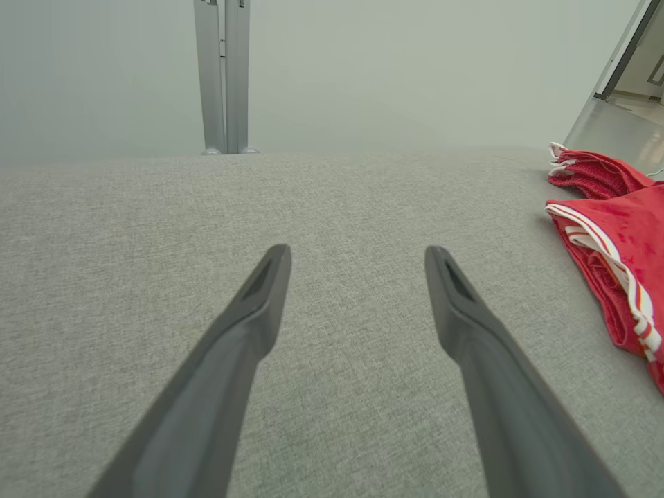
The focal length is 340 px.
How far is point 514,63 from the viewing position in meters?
0.745

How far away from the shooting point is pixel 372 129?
2.350ft

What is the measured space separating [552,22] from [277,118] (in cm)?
67.5

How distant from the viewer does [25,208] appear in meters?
0.223

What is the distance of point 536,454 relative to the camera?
5.3 centimetres

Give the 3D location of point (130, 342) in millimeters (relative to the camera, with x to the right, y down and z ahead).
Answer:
(-93, 43, 159)

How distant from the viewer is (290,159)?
0.351 m

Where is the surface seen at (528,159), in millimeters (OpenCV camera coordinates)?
(285, -130, 466)

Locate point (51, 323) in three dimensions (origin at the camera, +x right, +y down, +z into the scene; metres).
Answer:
(-0.131, 0.035, 0.160)

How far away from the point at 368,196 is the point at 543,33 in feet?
2.530

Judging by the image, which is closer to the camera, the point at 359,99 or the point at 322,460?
the point at 322,460

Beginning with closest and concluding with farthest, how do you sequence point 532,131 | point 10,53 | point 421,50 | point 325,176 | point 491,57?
point 325,176 → point 10,53 → point 421,50 → point 491,57 → point 532,131

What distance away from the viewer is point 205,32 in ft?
1.636

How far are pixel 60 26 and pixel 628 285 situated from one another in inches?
26.89

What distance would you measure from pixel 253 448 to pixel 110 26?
0.571 metres

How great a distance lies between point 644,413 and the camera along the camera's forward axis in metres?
0.172

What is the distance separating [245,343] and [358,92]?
2.190 feet

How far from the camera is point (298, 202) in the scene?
0.892ft

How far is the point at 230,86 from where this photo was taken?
561mm

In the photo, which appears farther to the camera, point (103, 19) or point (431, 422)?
point (103, 19)

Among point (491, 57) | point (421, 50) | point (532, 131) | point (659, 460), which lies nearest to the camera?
point (659, 460)

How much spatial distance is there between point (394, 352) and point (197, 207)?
172 millimetres

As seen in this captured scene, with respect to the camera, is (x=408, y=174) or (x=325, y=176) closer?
(x=325, y=176)
